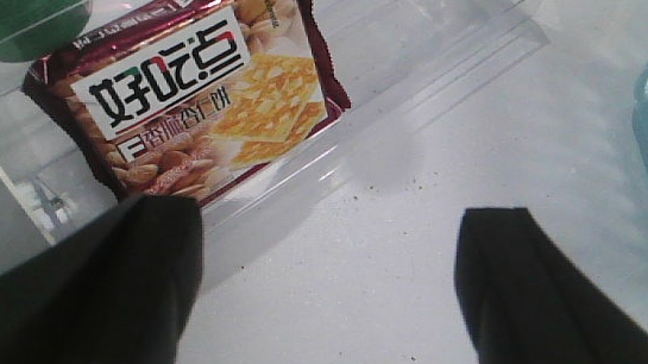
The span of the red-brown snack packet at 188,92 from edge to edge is 14cm.
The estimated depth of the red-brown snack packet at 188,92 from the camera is 29cm.
